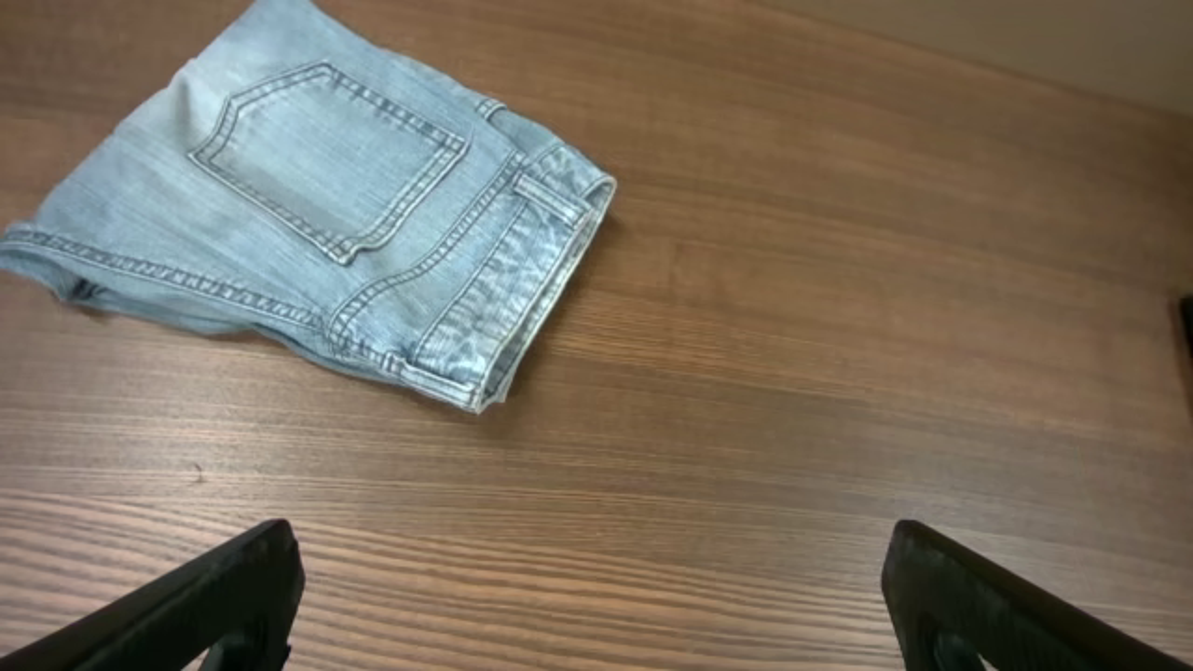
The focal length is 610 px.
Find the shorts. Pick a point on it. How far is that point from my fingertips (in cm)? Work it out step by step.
Where the fingertips would meet: at (592, 551), depth: about 9.5 cm
Shorts: at (321, 204), depth: about 36.1 cm
Forward = object depth - fingertip depth = 36.1 - 9.5 = 26.6 cm
Right of the fingertips: about -16.5 cm
Down from the fingertips: about -11.4 cm
Straight-line distance = sqrt(forward^2 + right^2 + down^2) = sqrt(26.6^2 + (-16.5)^2 + (-11.4)^2) = 33.3 cm
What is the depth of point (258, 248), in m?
0.318
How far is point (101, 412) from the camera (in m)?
0.318
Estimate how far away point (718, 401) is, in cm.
39.9
